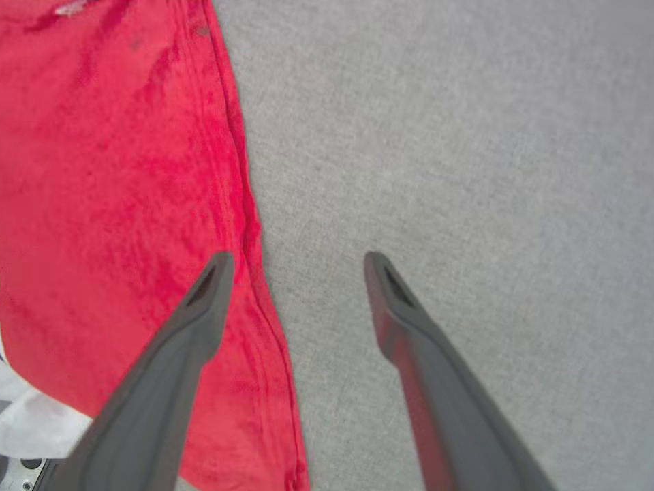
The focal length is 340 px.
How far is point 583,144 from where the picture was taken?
0.21 m

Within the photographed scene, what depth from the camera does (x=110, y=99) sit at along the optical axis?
17.6 cm

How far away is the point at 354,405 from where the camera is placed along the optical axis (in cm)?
19.7

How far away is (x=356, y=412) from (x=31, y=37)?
296 millimetres

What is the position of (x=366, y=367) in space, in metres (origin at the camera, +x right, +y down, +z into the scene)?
(0.022, 0.070, 0.196)

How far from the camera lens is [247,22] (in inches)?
7.34

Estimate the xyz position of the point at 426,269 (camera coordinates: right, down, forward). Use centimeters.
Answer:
(5.6, 1.3, 19.6)

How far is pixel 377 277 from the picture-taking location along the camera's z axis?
0.322 ft

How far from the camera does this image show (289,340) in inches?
7.53

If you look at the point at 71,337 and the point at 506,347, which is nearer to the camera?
the point at 71,337

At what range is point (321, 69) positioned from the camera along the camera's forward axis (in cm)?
19.0

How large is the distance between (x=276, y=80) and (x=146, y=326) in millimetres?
158

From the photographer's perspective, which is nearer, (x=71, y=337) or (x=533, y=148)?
(x=71, y=337)

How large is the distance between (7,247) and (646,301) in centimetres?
37.8

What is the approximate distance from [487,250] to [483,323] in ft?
0.14

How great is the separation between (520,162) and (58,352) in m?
0.28

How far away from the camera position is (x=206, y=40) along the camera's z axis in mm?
182

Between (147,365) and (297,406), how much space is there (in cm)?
14.8

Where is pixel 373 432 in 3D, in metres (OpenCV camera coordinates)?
(0.027, 0.110, 0.198)

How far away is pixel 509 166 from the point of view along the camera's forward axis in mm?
202
